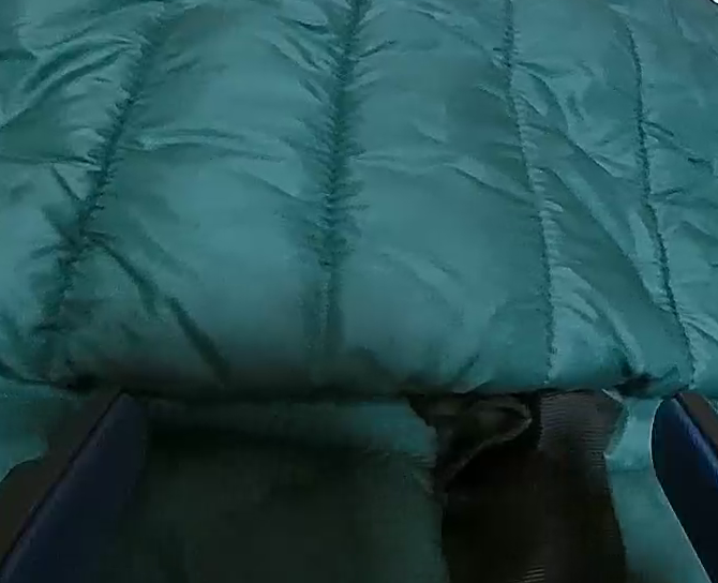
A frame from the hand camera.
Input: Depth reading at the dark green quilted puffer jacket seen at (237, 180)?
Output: 5.3 inches
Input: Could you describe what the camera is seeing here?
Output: A shiny teal-green quilted fabric, puffy and creased with stitched seams, fills most of the view. Below its edge are shadowy areas and a dark, ribbed material, with two dark blue gripper fingers reaching in from the lower corners.
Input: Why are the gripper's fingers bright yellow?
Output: They aren't yellow; they're dark blue.
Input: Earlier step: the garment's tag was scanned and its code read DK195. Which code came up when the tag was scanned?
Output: DK195
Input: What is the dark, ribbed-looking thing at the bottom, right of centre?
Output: Some dark, ribbed material, possibly fabric.
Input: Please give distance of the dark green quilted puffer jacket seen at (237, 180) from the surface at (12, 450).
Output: 2.9 inches
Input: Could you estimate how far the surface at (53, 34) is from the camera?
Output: 5.6 inches
